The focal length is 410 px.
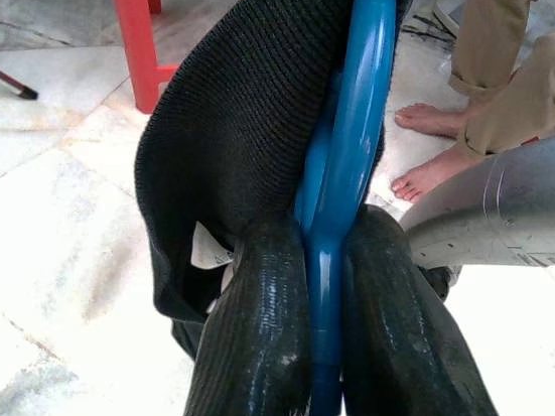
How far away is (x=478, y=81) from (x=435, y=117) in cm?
15.5

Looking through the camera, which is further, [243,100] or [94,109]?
[94,109]

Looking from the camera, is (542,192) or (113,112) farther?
(113,112)

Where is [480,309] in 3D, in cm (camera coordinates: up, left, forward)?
(-21.1, -42.2, 83.9)

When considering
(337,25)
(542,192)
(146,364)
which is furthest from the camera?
(146,364)

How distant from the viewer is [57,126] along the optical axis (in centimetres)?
94.8

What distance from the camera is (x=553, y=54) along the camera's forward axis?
650 mm

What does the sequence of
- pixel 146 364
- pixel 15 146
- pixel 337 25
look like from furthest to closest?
1. pixel 15 146
2. pixel 146 364
3. pixel 337 25

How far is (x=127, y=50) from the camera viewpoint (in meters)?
0.858

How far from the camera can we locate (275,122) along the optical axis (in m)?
0.088

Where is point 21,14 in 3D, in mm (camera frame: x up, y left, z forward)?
(505, 668, 1066)

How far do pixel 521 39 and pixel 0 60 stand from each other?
119.6 centimetres

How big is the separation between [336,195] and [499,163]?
0.293 m

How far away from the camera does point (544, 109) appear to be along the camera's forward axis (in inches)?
28.13

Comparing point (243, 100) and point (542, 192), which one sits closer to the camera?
point (243, 100)

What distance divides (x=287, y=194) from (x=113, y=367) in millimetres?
774

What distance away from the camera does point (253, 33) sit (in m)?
0.080

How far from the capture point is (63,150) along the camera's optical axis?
0.926m

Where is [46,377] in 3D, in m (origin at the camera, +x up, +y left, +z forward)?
(-0.304, 0.414, 0.739)

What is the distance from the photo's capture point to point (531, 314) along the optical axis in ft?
2.765

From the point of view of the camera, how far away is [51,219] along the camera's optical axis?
33.94 inches

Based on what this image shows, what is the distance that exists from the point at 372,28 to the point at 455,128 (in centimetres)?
102.6

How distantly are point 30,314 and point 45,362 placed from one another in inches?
3.81
